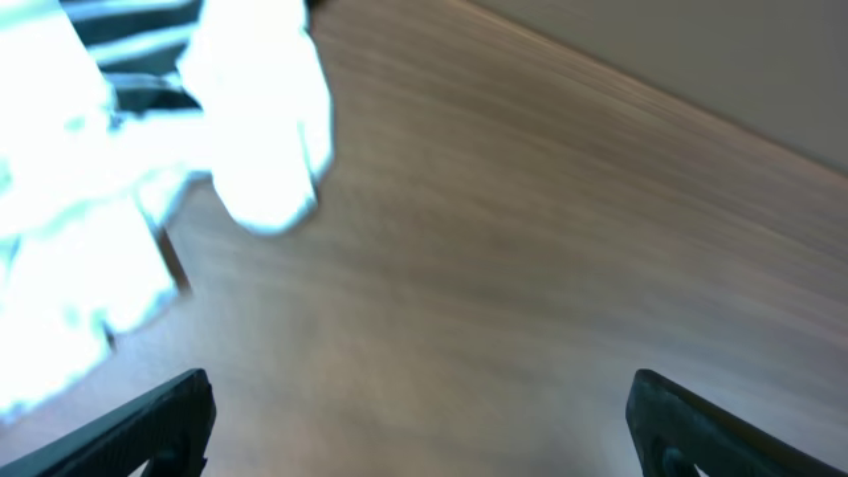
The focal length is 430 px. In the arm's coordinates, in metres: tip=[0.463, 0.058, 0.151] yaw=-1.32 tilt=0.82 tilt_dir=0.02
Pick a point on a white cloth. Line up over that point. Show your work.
White cloth: at (96, 178)
Where the gripper would land: (352, 388)
Gap right in the picture: about -0.142 m
Gap up in the picture: about 0.100 m
Picture right, in the arm's axes = (cos(yaw), sin(yaw)) = (cos(-1.32), sin(-1.32)) = (0.248, -0.969)
Picture up, in the arm's axes = (-sin(yaw), cos(yaw)) = (0.969, 0.248)
Move = gap right * picture right + gap up * picture up = -0.142 * (0.248, -0.969) + 0.100 * (0.969, 0.248) = (0.062, 0.162) m
New position = tip + move = (0.463, 0.058) + (0.062, 0.162) = (0.525, 0.220) m
Length of the move = sqrt(0.062^2 + 0.162^2) = 0.173 m
Lined up before moving (within 0.02 m)? 0.173 >= 0.02, so no
